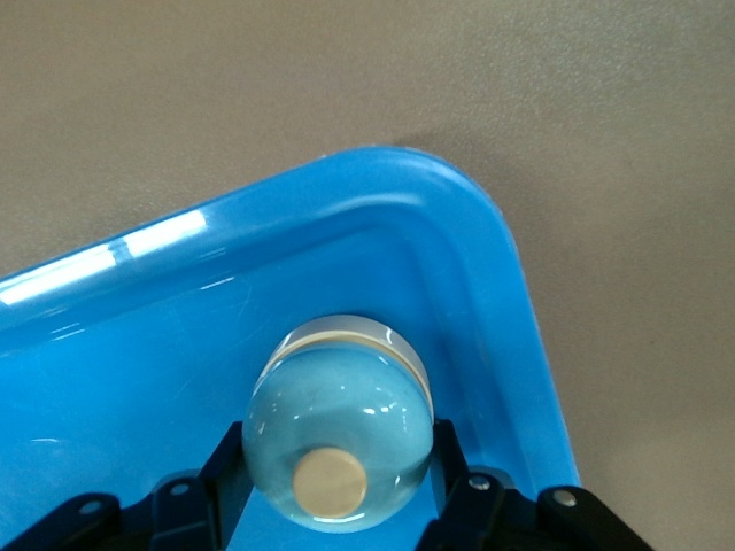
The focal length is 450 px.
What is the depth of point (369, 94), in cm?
13.5
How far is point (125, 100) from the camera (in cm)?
13.9
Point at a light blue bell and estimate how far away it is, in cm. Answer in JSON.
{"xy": [338, 442], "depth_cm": 12.0}
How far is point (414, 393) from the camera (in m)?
0.131
